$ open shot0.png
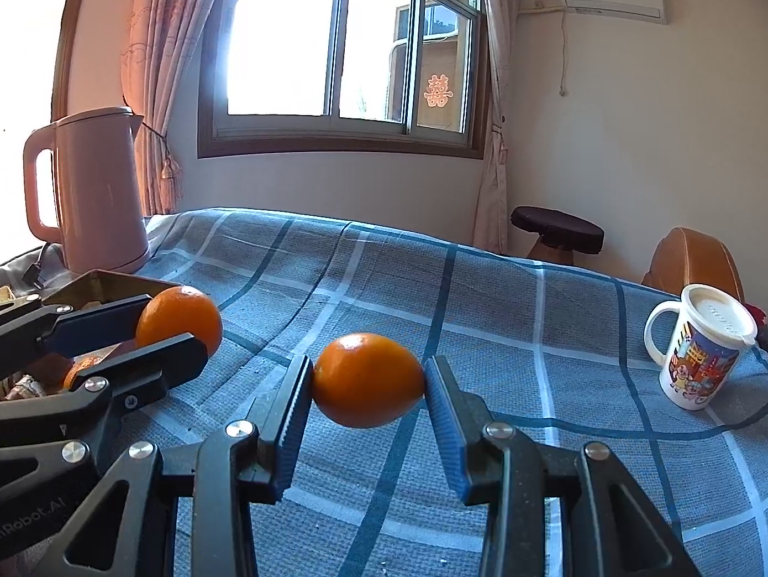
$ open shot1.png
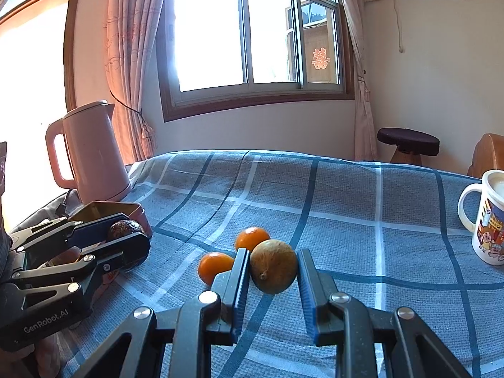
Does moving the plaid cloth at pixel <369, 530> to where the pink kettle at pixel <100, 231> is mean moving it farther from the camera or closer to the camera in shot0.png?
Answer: Farther.
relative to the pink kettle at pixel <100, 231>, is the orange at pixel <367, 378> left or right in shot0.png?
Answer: Right.
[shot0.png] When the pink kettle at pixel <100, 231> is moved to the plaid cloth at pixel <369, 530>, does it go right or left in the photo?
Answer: Right.
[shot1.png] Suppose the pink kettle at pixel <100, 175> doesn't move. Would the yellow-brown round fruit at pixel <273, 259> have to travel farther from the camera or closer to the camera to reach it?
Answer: Farther.
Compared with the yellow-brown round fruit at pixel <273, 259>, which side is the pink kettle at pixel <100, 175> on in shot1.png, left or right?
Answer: Left.
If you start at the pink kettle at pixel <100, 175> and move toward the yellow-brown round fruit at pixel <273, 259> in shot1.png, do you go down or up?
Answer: Down.
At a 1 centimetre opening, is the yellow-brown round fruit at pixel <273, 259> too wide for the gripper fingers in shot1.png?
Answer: Yes.
